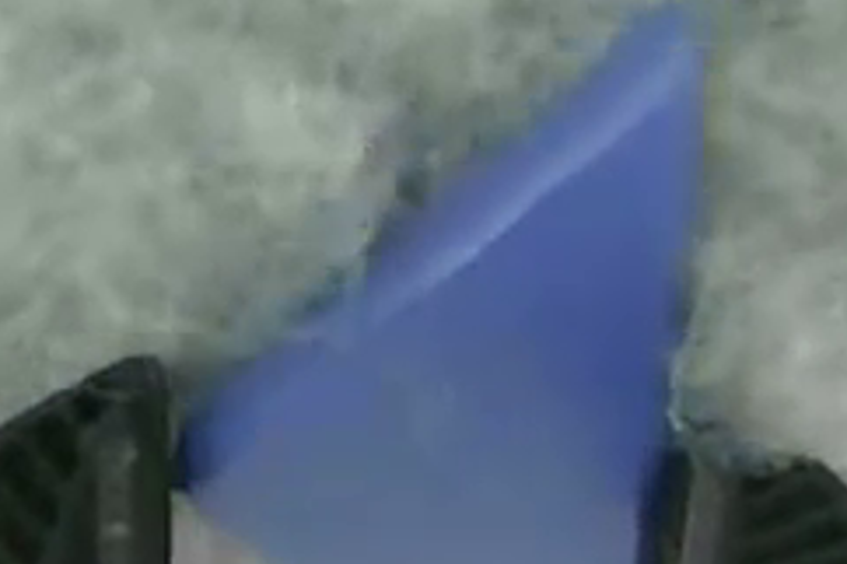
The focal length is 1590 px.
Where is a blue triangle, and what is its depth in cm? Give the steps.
Position in the image: (439, 453)
Edges: (248, 361), (665, 410)
Size in the image = √((665 - 248)² + (410 - 361)²) = 420 px
Physical size ≈ 3.1 cm
Distance from the camera = focal length · physical size / size in the image = 1590 · 3.1 / 420 = 11.7 cm
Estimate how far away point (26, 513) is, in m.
0.105
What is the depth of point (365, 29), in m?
0.105
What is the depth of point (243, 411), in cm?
11.8
